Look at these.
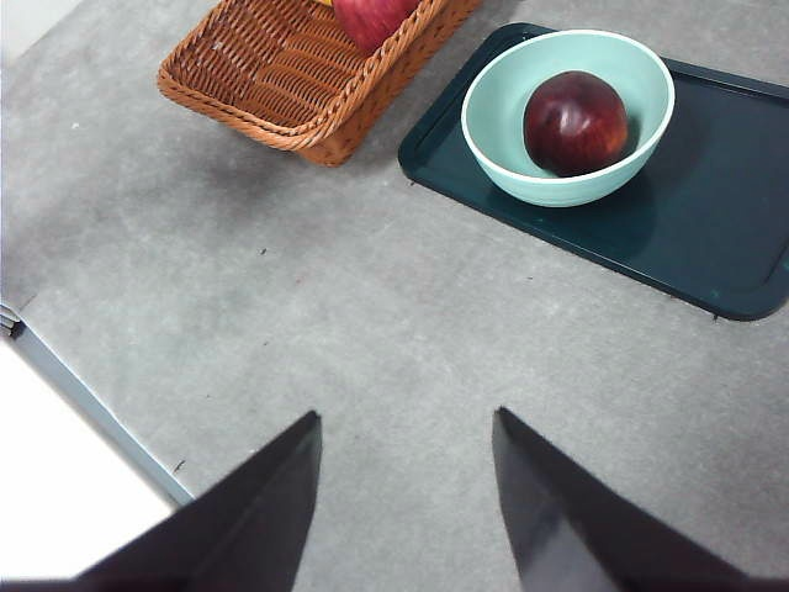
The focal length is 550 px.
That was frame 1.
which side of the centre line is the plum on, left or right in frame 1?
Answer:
Right.
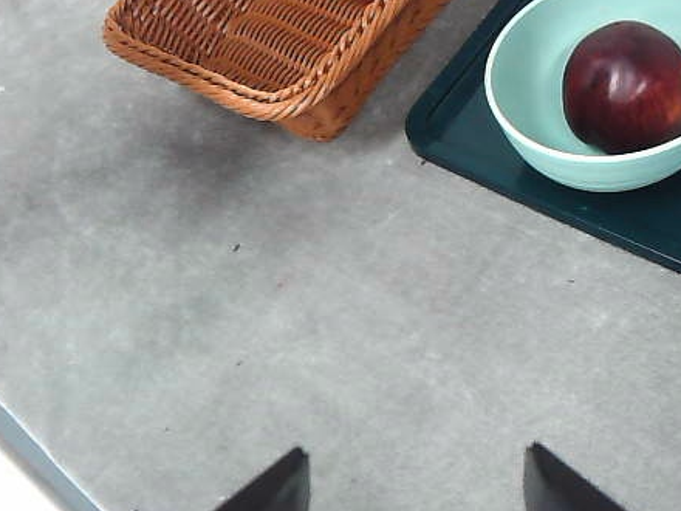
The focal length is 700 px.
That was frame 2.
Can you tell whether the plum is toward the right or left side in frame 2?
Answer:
Right.
